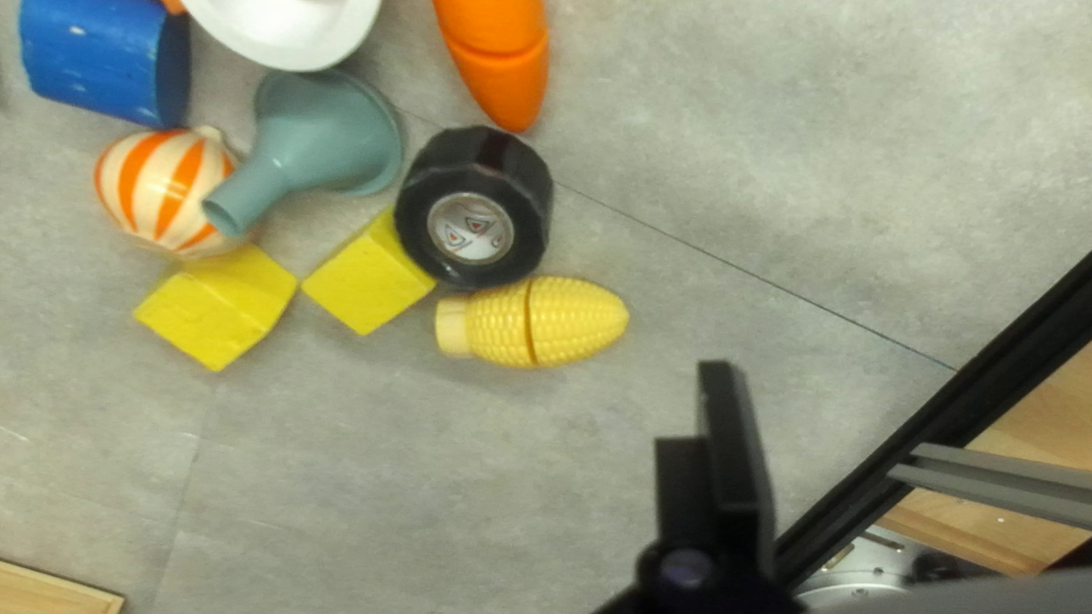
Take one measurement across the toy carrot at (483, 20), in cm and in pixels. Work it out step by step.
Real span ≈ 3.3 cm
Edges: (441, 30), (543, 8)
Span in pixels = √((543 − 441)² + (30 − 8)²) = 104 px
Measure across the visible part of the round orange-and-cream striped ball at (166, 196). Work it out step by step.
Real span ≈ 4.2 cm
Edges: (160, 131), (172, 254)
Span in pixels = √((172 − 160)² + (254 − 131)²) = 124 px
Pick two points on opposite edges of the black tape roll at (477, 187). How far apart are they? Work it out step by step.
Real span ≈ 5.3 cm
Edges: (402, 183), (547, 231)
Span in pixels = √((547 − 402)² + (231 − 183)²) = 153 px
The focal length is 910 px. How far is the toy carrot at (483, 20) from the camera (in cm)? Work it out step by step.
Depth = focal length × real span ÷ span in pixels = 910 × 3.3 ÷ 104 = 28.9 cm
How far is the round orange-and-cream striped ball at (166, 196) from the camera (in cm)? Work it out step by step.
Depth = focal length × real span ÷ span in pixels = 910 × 4.2 ÷ 124 = 30.8 cm
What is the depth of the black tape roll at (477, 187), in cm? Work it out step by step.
Depth = focal length × real span ÷ span in pixels = 910 × 5.3 ÷ 153 = 31.5 cm
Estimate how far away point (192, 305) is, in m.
0.366
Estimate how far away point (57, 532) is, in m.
0.519
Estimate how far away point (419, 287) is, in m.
0.351
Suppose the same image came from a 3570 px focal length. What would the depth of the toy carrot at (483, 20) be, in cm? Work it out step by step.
Depth = focal length × real span ÷ span in pixels = 3570 × 3.3 ÷ 104 = 113.3 cm
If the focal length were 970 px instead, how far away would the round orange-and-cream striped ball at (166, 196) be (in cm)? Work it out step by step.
Depth = focal length × real span ÷ span in pixels = 970 × 4.2 ÷ 124 = 32.9 cm
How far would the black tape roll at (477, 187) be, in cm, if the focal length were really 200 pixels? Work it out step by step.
Depth = focal length × real span ÷ span in pixels = 200 × 5.3 ÷ 153 = 6.9 cm
